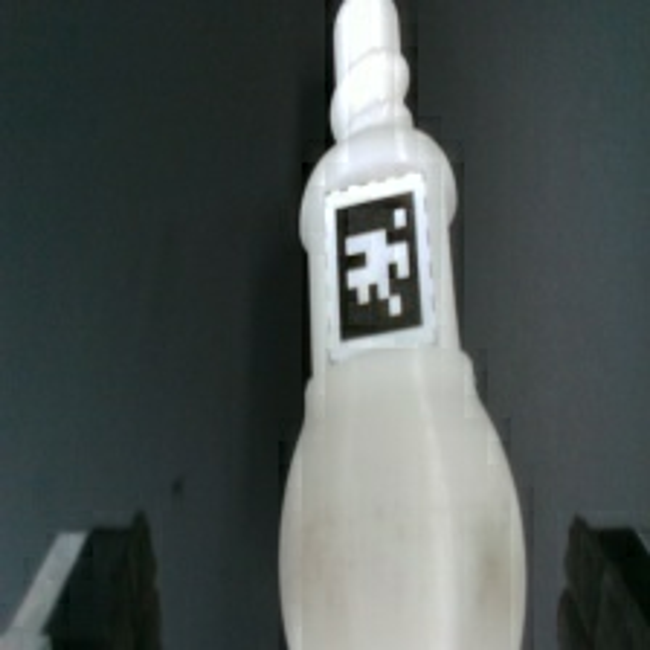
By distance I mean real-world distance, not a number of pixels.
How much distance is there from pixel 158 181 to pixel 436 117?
0.318 feet

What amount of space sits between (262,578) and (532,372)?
0.318 feet

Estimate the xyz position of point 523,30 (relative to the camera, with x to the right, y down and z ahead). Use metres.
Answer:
(0.070, -0.059, 0.165)

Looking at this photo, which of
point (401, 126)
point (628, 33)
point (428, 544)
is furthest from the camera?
point (628, 33)

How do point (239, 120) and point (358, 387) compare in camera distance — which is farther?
point (239, 120)

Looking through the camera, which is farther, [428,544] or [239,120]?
[239,120]

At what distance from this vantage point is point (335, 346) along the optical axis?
0.11 metres

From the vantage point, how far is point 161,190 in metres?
0.15

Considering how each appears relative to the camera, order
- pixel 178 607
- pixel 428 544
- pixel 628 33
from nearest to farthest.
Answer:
1. pixel 428 544
2. pixel 178 607
3. pixel 628 33

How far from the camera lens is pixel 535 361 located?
0.15 m

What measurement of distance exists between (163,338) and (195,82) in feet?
0.17

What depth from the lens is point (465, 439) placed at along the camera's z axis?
9.9cm

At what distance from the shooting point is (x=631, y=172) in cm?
16.2

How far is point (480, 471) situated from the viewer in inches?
3.85

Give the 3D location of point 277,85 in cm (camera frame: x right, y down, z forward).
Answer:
(-1.8, -4.6, 16.0)

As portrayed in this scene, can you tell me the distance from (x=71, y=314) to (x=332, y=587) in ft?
0.35

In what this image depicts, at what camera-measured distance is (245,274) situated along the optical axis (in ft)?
0.51

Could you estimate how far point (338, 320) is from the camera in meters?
0.11

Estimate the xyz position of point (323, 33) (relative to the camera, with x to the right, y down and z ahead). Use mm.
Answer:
(-2, -57, 162)

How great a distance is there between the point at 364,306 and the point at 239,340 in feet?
0.19

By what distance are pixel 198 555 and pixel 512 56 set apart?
0.14m

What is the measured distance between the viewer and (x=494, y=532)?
9.5 cm
